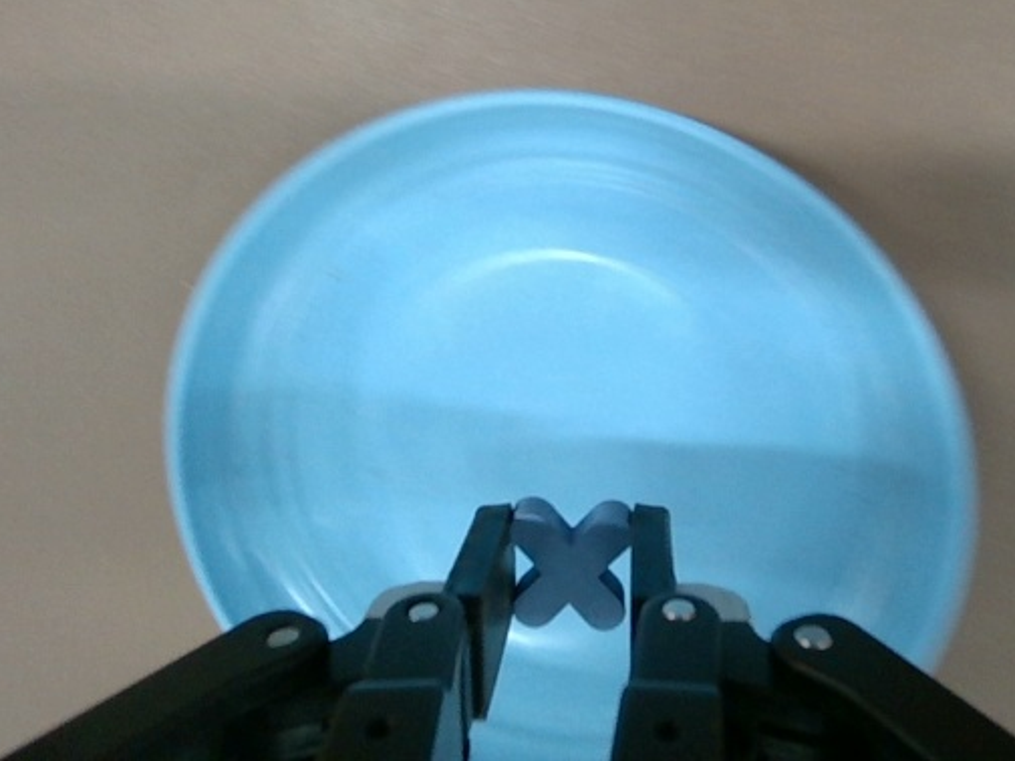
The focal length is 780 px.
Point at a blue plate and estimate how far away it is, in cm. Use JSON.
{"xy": [574, 298], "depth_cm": 20.1}
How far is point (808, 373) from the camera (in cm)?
19.5
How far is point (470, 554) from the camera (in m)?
0.140
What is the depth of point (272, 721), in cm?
10.4
